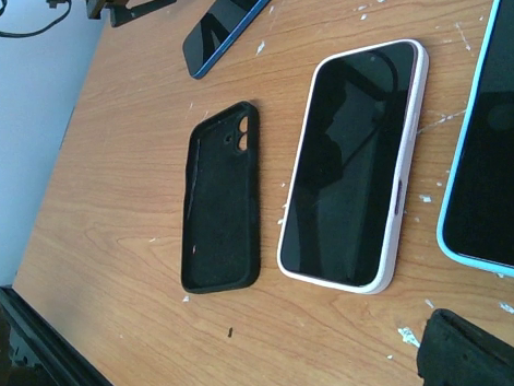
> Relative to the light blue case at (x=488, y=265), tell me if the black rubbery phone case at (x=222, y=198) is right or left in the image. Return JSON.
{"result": "left"}
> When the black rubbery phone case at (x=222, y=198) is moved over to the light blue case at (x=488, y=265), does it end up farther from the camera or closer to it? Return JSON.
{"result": "closer"}
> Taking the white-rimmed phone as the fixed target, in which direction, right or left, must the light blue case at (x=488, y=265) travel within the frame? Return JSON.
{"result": "left"}
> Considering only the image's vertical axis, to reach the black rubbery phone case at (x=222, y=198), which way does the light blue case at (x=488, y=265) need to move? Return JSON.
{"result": "up"}
